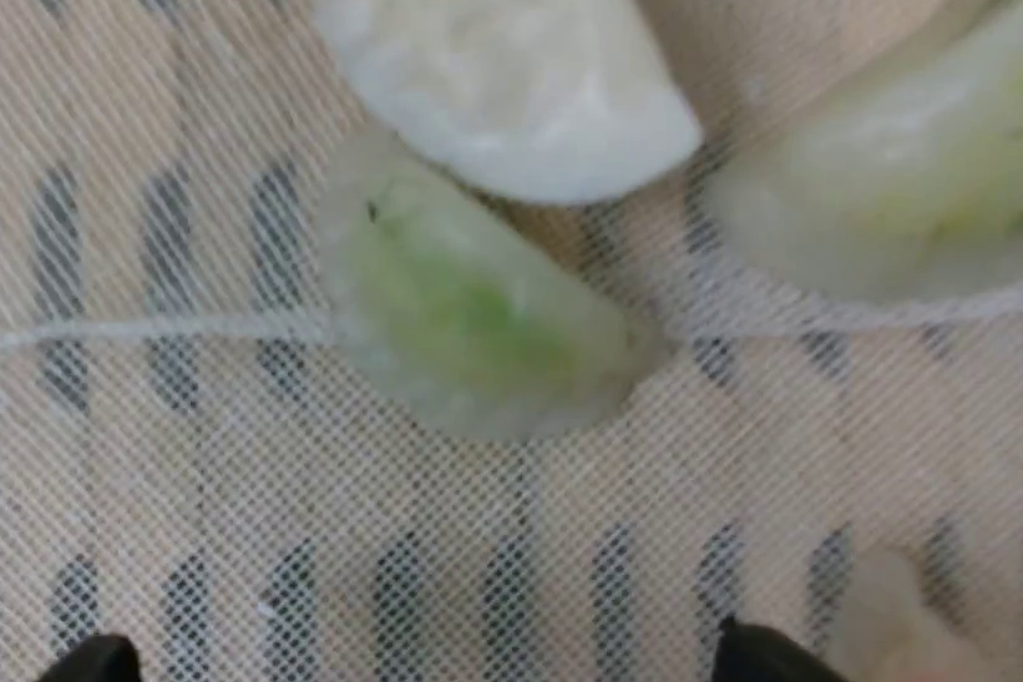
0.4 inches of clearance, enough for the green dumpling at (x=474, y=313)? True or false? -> false
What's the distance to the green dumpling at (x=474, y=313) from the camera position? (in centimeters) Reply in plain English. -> From where the picture was taken, the green dumpling at (x=474, y=313) is about 12.3 centimeters away.
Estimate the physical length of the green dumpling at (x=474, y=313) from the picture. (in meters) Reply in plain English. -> At its longest, the green dumpling at (x=474, y=313) measures roughly 0.041 meters.
